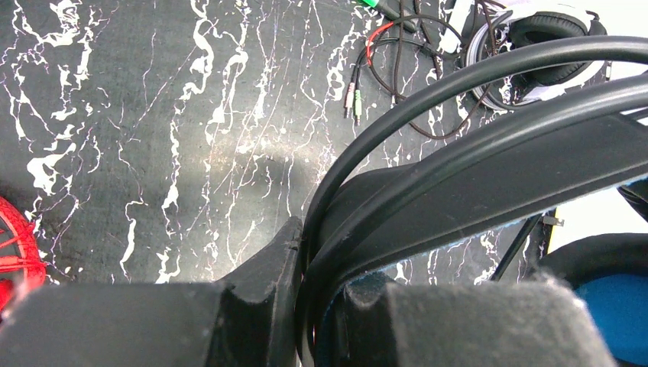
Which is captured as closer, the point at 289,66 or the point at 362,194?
the point at 362,194

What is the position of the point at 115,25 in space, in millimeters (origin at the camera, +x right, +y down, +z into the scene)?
(-221, -176, 357)

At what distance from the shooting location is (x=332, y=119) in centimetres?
44.3

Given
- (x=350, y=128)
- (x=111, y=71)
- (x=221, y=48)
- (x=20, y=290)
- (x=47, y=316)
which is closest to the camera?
(x=47, y=316)

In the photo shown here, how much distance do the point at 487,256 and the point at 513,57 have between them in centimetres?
52.8

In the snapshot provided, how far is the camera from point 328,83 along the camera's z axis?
0.440 m

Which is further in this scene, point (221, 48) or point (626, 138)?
point (221, 48)

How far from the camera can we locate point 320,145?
0.439m

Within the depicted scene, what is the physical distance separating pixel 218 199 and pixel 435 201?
0.349 metres

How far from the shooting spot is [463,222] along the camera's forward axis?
0.254ft

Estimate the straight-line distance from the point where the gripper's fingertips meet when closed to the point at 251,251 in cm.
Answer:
28.2

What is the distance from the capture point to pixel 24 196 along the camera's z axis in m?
0.334

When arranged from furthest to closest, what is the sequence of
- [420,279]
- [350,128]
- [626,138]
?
[420,279] > [350,128] > [626,138]

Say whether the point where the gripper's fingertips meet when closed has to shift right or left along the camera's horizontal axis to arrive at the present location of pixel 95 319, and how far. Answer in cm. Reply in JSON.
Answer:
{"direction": "left", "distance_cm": 1.9}

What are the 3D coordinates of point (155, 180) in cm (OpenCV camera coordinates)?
(-18.5, -0.7, 37.4)

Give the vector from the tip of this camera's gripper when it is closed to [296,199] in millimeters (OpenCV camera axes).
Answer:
(-26, -2, 280)

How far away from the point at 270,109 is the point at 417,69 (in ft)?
0.758

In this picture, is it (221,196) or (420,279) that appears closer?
(221,196)

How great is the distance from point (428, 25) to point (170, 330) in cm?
55.1

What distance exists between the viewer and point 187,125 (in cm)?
38.4

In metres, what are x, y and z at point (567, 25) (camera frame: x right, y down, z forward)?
(0.352, -0.227, 0.460)

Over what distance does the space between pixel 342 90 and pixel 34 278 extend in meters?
0.394

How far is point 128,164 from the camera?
36.5cm

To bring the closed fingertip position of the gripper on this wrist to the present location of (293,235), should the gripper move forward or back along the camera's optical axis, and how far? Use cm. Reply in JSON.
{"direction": "back", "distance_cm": 3.1}

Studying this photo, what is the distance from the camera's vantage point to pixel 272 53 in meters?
0.414

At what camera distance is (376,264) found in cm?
8.2
